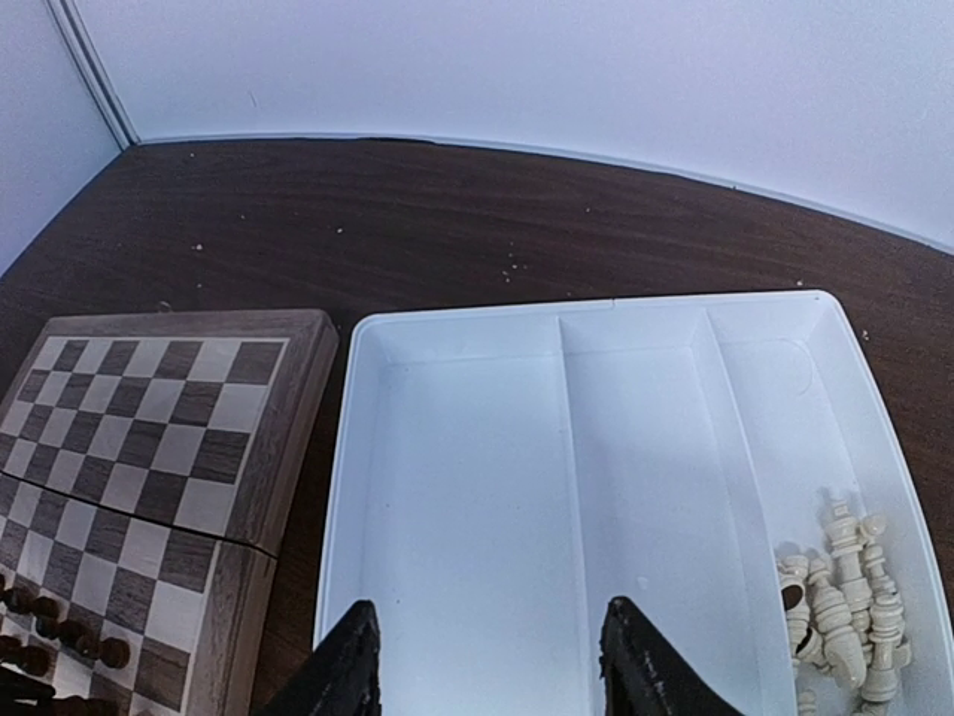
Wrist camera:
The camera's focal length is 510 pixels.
Give the straight-line distance between the white compartmented tray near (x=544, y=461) and the tool tip. Measure in cm. Round it. Number only.
15
how far left-right is the pawn near (x=829, y=607) relative to the hand
Measure in cm. Round it. Number only. Positive means right.
15
Report the distance the pawn near (x=829, y=607) lies ahead of the fingertips along the gripper's heading. Measure in cm. Round it. Number only.
5
